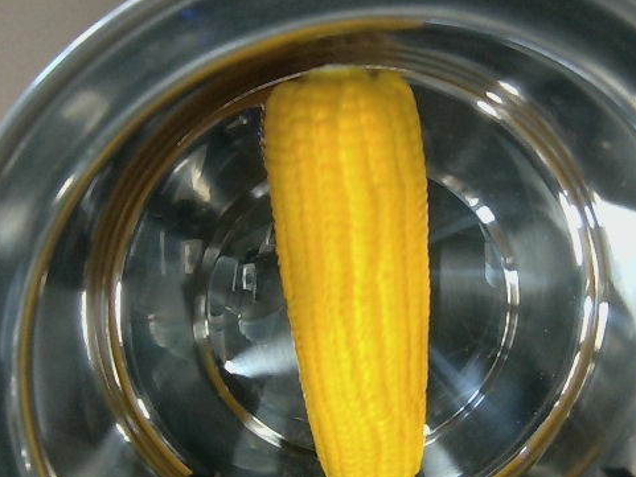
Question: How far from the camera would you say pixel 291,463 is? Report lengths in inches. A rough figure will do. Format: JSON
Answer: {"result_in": 10}

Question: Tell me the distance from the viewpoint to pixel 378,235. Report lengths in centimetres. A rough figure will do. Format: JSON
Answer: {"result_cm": 18}

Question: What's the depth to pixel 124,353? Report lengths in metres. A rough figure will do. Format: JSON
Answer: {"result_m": 0.22}

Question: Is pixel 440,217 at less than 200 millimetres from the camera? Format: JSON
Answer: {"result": false}

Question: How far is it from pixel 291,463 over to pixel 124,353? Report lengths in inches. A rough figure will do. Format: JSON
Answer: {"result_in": 4}

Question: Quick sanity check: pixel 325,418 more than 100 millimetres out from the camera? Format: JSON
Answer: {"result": true}

